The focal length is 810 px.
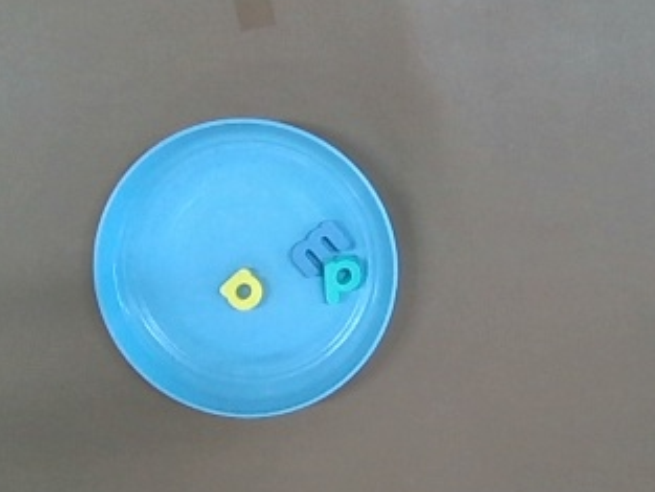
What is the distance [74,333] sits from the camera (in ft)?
1.87

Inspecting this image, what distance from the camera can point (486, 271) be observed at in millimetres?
550

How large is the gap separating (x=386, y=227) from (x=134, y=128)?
0.590 ft

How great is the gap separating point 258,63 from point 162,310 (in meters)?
0.18

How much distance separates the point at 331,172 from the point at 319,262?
2.41 inches

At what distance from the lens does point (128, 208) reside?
53.5 centimetres

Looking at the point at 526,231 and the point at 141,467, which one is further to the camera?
the point at 141,467

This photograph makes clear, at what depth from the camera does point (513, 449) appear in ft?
1.87

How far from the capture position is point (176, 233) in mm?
549

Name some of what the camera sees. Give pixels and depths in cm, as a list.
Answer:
- blue plate [168,237]: 54.9 cm

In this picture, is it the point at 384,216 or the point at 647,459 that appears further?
the point at 647,459

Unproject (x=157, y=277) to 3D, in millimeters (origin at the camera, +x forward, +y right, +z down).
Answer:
(552, -113, 21)

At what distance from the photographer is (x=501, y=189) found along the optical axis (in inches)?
21.30

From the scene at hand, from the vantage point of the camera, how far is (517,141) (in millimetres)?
535

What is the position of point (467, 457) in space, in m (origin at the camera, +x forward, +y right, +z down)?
(0.572, 0.099, 0.149)

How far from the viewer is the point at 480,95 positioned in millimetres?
532

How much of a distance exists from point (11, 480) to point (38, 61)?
11.54 inches

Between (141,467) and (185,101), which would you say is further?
(141,467)
